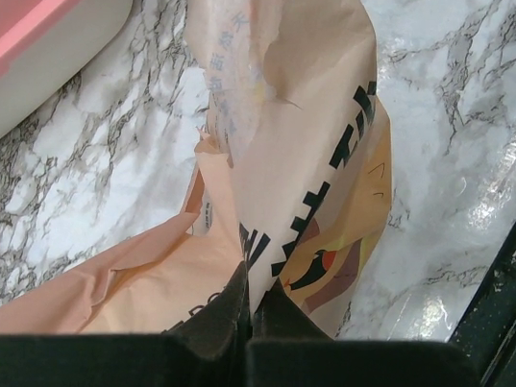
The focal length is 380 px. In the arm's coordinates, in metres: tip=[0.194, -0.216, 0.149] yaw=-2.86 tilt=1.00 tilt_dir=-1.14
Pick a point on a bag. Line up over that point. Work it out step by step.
Bag: pixel (289, 193)
Going straight down, the gripper lands at: (306, 269)
Gap right in the image ≈ 0.022 m (as if seen from straight overhead; perspective puts the point's pixel left of the landing spot)
Gap up in the image ≈ 0.021 m
Image right, in the arm's axes = (cos(yaw), sin(yaw)) = (cos(-2.86), sin(-2.86)) = (-0.961, -0.278)
Image up, in the arm's axes = (-sin(yaw), cos(yaw)) = (0.278, -0.961)
Move = gap right × image right + gap up × image up = 0.022 × (-0.961, -0.278) + 0.021 × (0.278, -0.961) = (-0.015, -0.026) m
New position = tip + move = (0.194, -0.216) + (-0.015, -0.026) = (0.179, -0.242) m
Length of the move = √((-0.015)² + (-0.026)²) = 0.030 m
Already lined up (within 0.02 m)? 0.030 ≥ 0.02, so no
